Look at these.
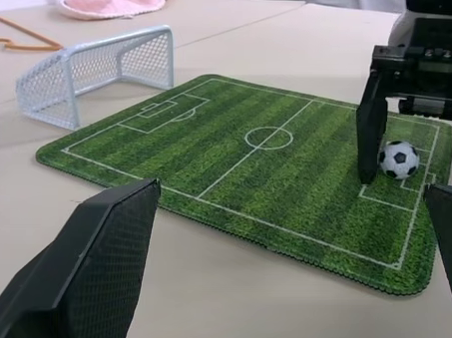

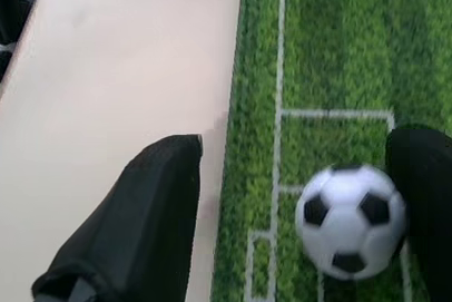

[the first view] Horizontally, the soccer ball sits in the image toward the right.
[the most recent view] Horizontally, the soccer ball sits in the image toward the right.
